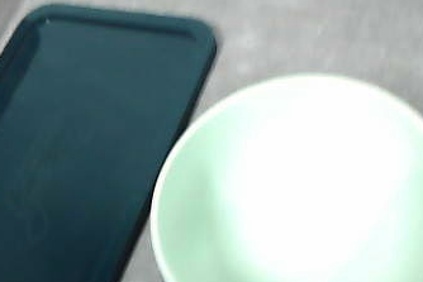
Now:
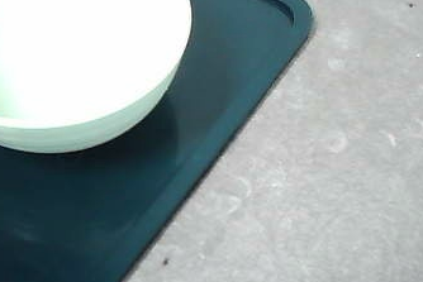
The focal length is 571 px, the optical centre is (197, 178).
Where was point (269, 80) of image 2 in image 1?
[185, 107]
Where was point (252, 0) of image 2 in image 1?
[161, 38]
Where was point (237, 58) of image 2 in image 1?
[157, 97]
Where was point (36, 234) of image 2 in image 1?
out of view
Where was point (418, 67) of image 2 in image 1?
[321, 42]
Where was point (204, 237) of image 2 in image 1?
[157, 266]
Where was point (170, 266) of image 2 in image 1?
out of view
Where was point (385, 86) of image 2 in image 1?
[293, 73]
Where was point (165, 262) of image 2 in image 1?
out of view
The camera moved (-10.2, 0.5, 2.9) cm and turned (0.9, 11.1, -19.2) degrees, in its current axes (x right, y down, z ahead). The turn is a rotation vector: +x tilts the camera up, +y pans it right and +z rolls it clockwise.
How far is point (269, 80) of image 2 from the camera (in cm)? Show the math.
In image 1: (185, 107)
Lens distortion: small
Without the rotation = (185, 107) rotated by (-0.9, -11.1, 19.2) degrees = (98, 96)
Parallax in x = 98 - 269 = -171 px
Pixels from centre = 98 - 197 = -99 px
Depth = (focal length * move right - pixels from centre * move ahead) / parallax = (571 * (-10.2) - (-99) * 2.9) / (-171) = (-5824.2 - (-287.1)) / (-171) = -5537.1 / (-171) = 32.4 cm
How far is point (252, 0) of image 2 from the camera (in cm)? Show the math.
In image 1: (161, 38)
Lens distortion: small
Without the rotation = (161, 38) rotated by (-0.9, -11.1, 19.2) degrees = (98, 21)
Parallax in x = 98 - 252 = -154 px
Pixels from centre = 98 - 197 = -99 px
Depth = (focal length * move right - pixels from centre * move ahead) / parallax = (571 * (-10.2) - (-99) * 2.9) / (-154) = (-5824.2 - (-287.1)) / (-154) = -5537.1 / (-154) = 36.0 cm
